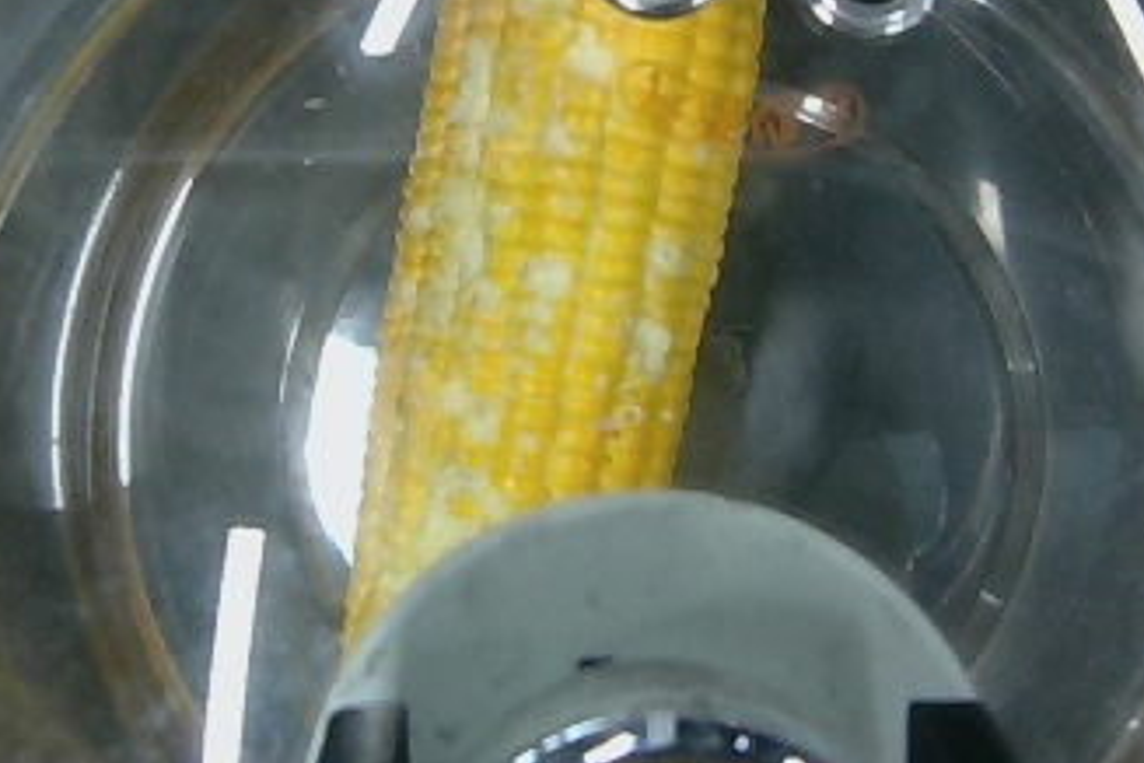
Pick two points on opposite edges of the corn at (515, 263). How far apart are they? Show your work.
Actual span ≈ 4.8 cm
Edges: (396, 239), (711, 304)
Span in the image = √((711 − 396)² + (304 − 239)²) = 322 px
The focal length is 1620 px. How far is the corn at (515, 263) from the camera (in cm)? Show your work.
Depth = focal length × actual span / span in the image = 1620 × 4.8 / 322 = 24.1 cm
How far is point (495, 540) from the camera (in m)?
0.16
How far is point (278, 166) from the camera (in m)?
0.25
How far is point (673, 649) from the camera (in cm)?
14.4
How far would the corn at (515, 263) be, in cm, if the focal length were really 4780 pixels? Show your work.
Depth = focal length × actual span / span in the image = 4780 × 4.8 / 322 = 71.3 cm
